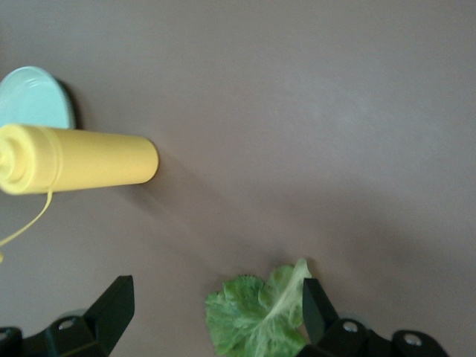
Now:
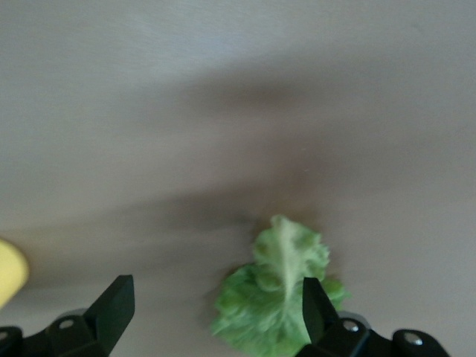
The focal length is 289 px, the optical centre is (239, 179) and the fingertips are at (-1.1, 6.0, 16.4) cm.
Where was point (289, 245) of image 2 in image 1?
[296, 282]
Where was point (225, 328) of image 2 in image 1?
[216, 304]
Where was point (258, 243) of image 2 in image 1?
[278, 270]
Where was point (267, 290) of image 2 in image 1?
[259, 302]
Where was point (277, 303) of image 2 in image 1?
[257, 316]
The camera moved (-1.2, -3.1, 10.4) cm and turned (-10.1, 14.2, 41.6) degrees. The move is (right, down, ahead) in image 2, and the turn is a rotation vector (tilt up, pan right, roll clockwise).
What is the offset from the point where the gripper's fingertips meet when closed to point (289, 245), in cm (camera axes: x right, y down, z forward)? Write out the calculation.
In image 1: (296, 282)
Lens distortion: small
With the camera's turn undone = (296, 282) rotated by (10.1, -14.2, -41.6) degrees = (262, 194)
Disparity in y = 194 - 245 = -51 px
Pixels from centre = 194 - 179 = 15 px
Depth = (focal length × move down - pixels from centre × move ahead) / disparity = (289 × (-3.1) - 15 × 10.4) / (-51) = (-895.9 - 156) / (-51) = -1051.9 / (-51) = 20.6 cm
Right of the camera = (x - centre x) × depth / focal length = (289 - 239) × 20.6 / 289 = 3.6 cm
Down from the camera = (y - centre y) × depth / focal length = (245 - 179) × 20.6 / 289 = 4.7 cm
Offset = (right, down, depth) - fingertips = (3.6, 4.7, 20.6) - (-1.1, 6.0, 16.4) = (4.7, -1.3, 4.2) cm
Between the fingers? no
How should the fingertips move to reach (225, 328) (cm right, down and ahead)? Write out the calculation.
In image 1: (216, 304)
Lens distortion: small
With the camera's turn undone = (216, 304) rotated by (10.1, -14.2, -41.6) degrees = (220, 261)
Disparity in y = 261 - 328 = -67 px
Pixels from centre = 261 - 179 = 82 px
Depth = (focal length × move down - pixels from centre × move ahead) / disparity = (289 × (-3.1) - 82 × 10.4) / (-67) = (-895.9 - 852.8) / (-67) = -1748.7 / (-67) = 26.1 cm
Right of the camera = (x - centre x) × depth / focal length = (225 - 239) × 26.1 / 289 = -1.3 cm
Down from the camera = (y - centre y) × depth / focal length = (328 - 179) × 26.1 / 289 = 13.5 cm
Offset = (right, down, depth) - fingertips = (-1.3, 13.5, 26.1) - (-1.1, 6.0, 16.4) = (-0.2, 7.5, 9.7) cm
Between the fingers? no
